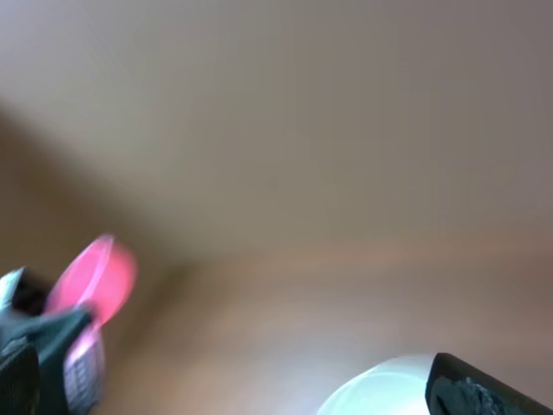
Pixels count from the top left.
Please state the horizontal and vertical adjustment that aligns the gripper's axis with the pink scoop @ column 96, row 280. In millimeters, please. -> left by 103 millimeters and down by 90 millimeters
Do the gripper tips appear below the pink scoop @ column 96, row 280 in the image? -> yes
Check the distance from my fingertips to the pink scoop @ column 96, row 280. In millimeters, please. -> 226 millimeters
